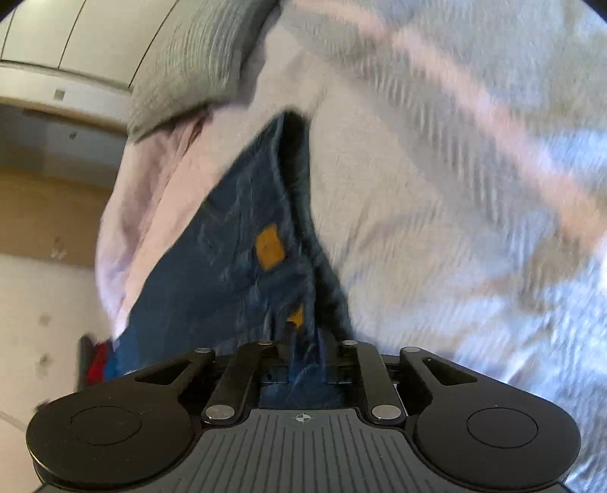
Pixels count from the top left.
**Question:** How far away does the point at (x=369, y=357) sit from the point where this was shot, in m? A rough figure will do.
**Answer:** Its depth is about 0.08 metres.

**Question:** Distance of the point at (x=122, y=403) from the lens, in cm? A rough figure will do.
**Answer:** Estimated at 5 centimetres.

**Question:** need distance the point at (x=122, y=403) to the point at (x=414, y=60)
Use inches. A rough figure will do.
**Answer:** Roughly 9 inches.

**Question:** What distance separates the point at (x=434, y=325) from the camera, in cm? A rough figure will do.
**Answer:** 12 centimetres or so.

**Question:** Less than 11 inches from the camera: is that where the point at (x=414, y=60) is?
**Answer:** Yes

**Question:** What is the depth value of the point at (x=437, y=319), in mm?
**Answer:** The point at (x=437, y=319) sits about 115 millimetres away.

